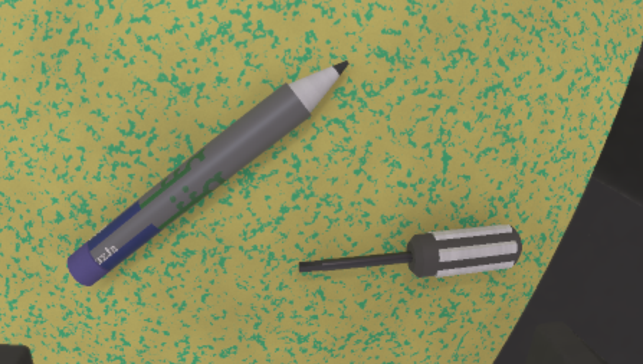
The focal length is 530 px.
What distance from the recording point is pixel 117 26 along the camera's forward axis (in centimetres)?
19.4

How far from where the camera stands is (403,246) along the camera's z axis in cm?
24.6

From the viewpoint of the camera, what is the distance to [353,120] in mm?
222

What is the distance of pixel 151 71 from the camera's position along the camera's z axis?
0.663ft

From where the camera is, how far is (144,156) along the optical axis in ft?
0.697

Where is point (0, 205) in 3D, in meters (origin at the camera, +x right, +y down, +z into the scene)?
(-0.142, 0.009, 0.207)

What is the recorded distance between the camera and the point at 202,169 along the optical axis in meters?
0.202

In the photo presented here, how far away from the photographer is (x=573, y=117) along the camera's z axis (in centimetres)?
23.9

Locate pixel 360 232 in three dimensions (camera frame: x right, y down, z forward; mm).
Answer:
(18, 23, 240)

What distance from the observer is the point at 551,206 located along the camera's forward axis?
0.253 meters
